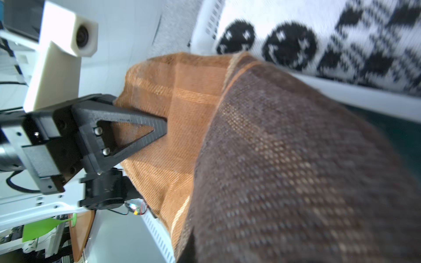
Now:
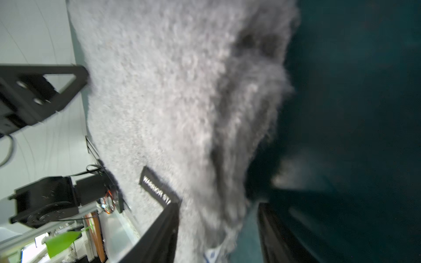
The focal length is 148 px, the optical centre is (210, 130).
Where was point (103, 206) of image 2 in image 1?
[132, 206]
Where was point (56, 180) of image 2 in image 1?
[116, 174]
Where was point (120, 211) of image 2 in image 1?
[156, 217]
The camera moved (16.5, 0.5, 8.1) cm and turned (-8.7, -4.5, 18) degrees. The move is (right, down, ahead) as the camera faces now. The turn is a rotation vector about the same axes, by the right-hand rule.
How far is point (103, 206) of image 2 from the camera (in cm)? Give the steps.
Same point in image 1: (132, 206)
Lens distortion: small, but non-square pixels can throw off triangulation
Depth ~ 41.4 cm
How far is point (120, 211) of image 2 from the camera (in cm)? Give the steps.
Same point in image 1: (156, 217)
Lens distortion: small, but non-square pixels can throw off triangulation
Depth ~ 34.6 cm
